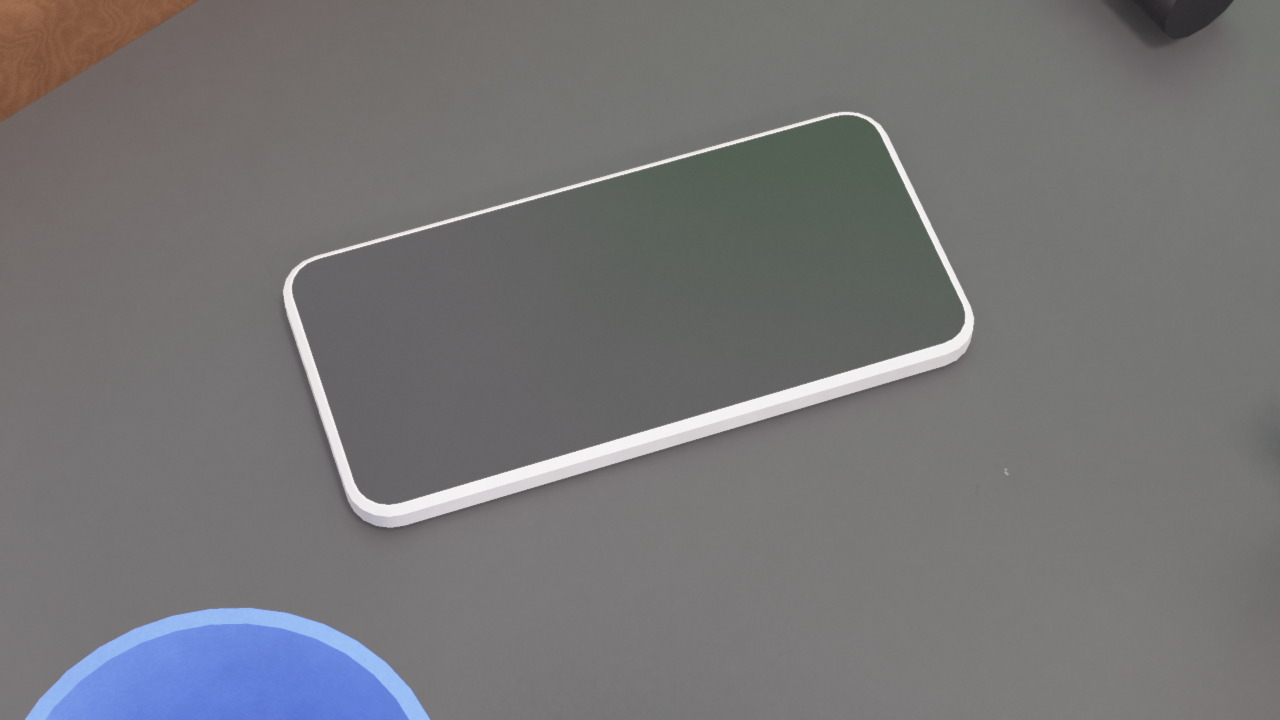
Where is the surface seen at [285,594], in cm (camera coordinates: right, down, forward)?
(-7.6, 5.0, 58.4)

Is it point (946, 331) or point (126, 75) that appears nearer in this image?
point (946, 331)

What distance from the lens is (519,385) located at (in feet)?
1.977

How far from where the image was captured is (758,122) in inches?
25.65

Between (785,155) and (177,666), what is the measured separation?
0.222 metres

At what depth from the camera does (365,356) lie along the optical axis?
60.6 centimetres

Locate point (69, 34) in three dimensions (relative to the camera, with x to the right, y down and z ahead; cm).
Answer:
(-15.5, -8.8, 73.9)

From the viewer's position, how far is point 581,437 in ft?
1.955

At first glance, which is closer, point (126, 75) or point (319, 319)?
point (319, 319)

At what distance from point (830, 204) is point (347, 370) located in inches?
4.66

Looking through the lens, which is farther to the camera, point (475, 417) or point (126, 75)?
point (126, 75)

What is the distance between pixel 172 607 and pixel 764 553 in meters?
0.128

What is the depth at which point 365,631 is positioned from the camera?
58.0cm

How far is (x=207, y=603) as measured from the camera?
0.583m

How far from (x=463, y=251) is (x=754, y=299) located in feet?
0.221

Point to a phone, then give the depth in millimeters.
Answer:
(622, 317), 612 millimeters

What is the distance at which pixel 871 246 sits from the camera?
623mm

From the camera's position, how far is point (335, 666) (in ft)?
1.544
